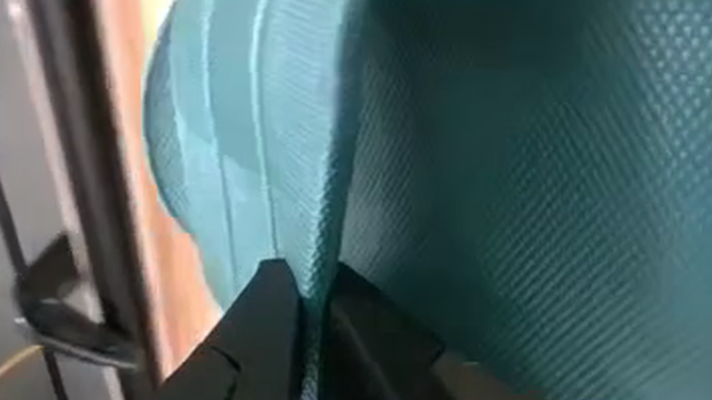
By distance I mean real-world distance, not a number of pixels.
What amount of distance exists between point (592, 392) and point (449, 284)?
0.110 ft

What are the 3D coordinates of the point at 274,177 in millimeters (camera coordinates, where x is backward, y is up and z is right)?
(-100, 3, -13)

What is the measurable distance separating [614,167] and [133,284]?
0.242 metres

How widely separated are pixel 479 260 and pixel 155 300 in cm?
22.8

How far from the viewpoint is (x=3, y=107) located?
63.81 inches

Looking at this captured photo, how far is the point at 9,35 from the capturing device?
146.4 centimetres

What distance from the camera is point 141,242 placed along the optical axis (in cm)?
29.1

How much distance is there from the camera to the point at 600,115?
0.116 m

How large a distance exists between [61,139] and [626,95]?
0.709ft

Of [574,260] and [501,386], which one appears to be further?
[574,260]

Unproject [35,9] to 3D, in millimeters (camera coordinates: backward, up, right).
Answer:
(-217, 68, -115)

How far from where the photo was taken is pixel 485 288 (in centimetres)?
12.6

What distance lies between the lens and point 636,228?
4.81 inches

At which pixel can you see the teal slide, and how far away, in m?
(318, 250), 0.090 m

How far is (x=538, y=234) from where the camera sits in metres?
0.123

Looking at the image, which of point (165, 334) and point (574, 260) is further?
point (165, 334)

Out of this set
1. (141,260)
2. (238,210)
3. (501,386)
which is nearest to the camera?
(501,386)

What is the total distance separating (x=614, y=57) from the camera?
112mm
